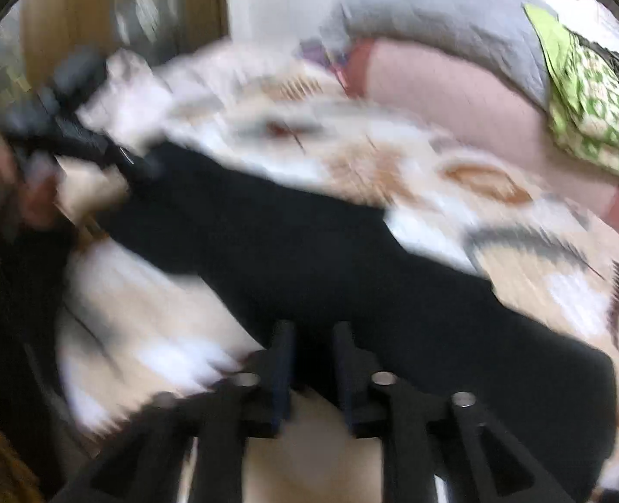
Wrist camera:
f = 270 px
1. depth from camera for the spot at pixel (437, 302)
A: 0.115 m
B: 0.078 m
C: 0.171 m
C
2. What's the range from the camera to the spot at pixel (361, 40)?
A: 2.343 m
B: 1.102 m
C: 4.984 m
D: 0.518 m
D
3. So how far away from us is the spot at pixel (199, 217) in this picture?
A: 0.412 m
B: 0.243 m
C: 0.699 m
B
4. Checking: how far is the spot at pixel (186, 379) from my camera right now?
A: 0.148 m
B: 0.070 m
A
